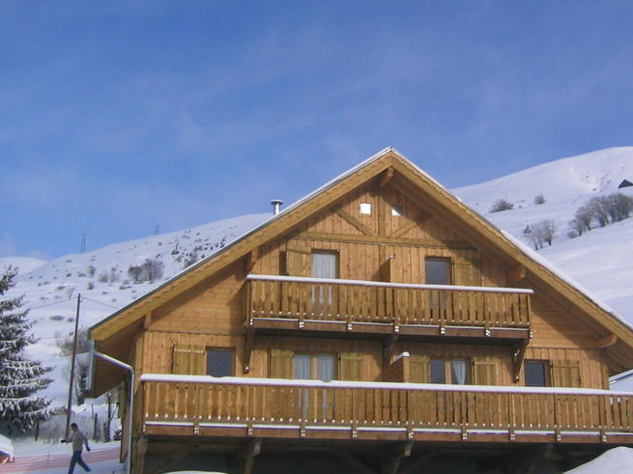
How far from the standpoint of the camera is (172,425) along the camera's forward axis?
2095 centimetres

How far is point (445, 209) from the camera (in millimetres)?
25943

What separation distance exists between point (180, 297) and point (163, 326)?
805 mm

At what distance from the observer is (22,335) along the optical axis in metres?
45.1

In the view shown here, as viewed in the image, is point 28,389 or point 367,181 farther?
point 28,389

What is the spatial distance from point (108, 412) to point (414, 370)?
27.8 metres

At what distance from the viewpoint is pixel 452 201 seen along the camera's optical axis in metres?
25.3

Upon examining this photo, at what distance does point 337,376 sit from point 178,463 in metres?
4.40

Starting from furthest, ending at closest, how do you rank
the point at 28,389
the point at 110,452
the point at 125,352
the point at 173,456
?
1. the point at 28,389
2. the point at 110,452
3. the point at 125,352
4. the point at 173,456

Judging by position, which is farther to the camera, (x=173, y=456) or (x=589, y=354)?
(x=589, y=354)

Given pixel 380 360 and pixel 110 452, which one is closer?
pixel 380 360

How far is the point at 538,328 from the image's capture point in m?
25.9

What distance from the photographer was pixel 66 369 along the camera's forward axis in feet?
223

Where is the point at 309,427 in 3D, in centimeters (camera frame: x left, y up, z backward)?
(14, -416, -2168)

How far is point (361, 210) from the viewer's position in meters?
26.1

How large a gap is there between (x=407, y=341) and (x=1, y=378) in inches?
979

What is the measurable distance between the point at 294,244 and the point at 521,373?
6.76 meters

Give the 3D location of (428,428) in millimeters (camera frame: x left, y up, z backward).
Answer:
(-2532, -4313, -22333)

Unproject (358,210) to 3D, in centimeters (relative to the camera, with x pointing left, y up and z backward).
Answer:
(-111, 69, -2604)

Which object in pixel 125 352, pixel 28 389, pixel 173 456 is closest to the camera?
pixel 173 456

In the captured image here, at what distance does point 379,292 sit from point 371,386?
2.82m

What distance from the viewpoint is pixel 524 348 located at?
2496cm

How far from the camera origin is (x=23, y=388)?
143 ft
